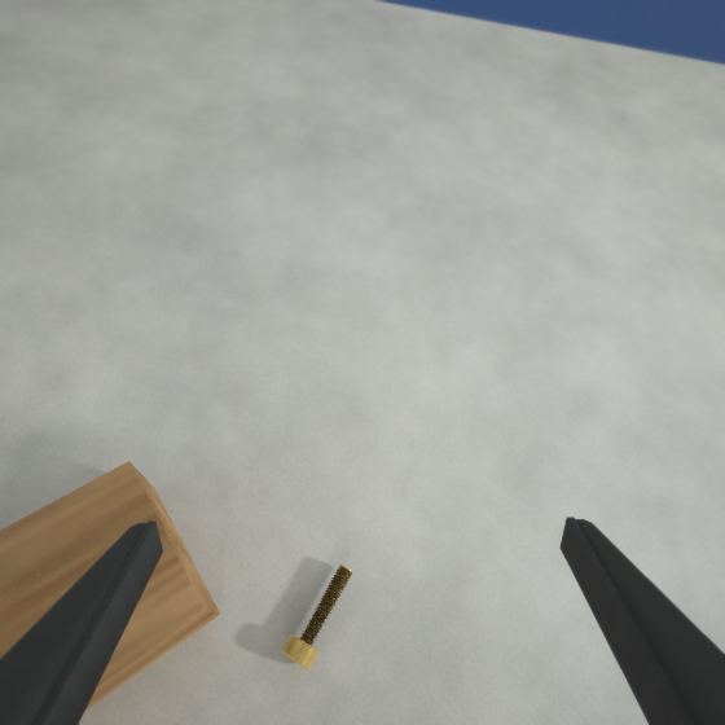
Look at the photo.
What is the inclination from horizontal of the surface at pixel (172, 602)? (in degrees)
0°.
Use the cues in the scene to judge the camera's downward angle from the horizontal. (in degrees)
60°.
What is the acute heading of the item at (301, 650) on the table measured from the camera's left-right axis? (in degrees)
60°.
